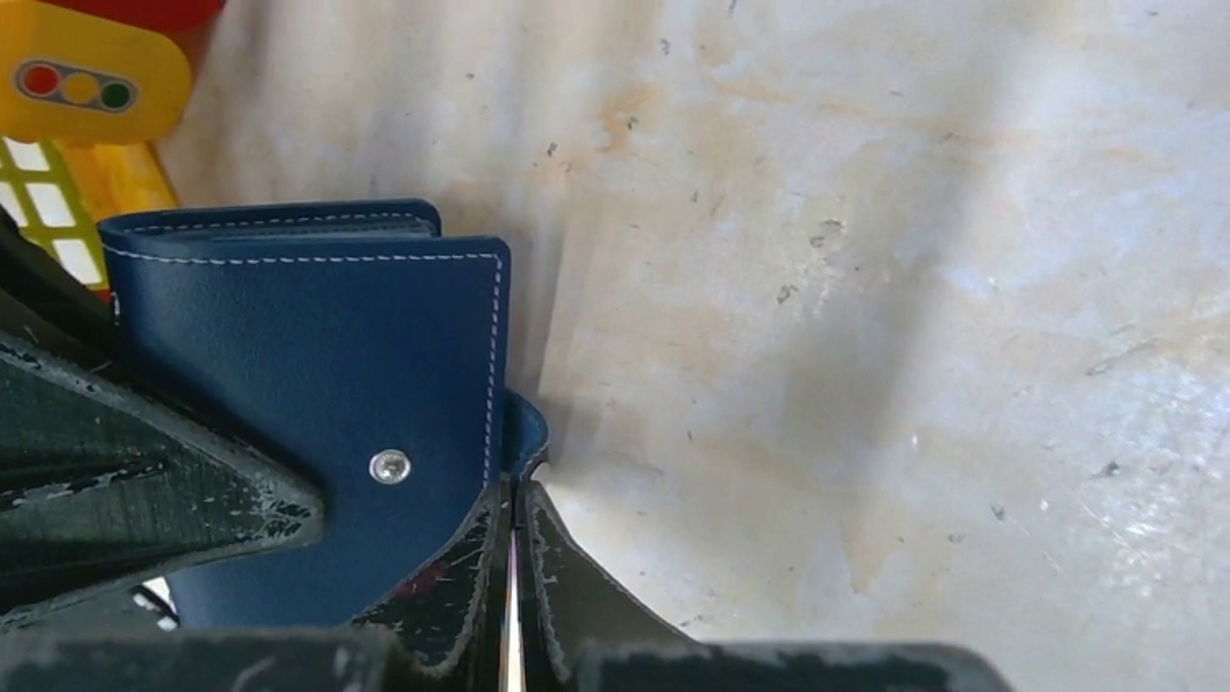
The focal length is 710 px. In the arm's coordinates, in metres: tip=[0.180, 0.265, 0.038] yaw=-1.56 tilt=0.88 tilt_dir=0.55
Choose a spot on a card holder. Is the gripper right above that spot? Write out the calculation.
Card holder: at (315, 315)
Going straight down, the gripper lands at: (574, 470)
Error right in the image ~ -0.033 m
Error up in the image ~ 0.037 m
Image right, in the arm's axes = (cos(yaw), sin(yaw)) = (cos(-1.56), sin(-1.56)) = (0.011, -1.000)
Image up, in the arm's axes = (-sin(yaw), cos(yaw)) = (1.000, 0.011)
Move = error right * image right + error up * image up = -0.033 * (0.011, -1.000) + 0.037 * (1.000, 0.011) = (0.037, 0.033) m
New position = tip + move = (0.180, 0.265) + (0.037, 0.033) = (0.217, 0.298) m
Length of the move = sqrt(0.037**2 + 0.033**2) = 0.050 m
Lined up (within 0.02 m)? 0.050 >= 0.02, so no
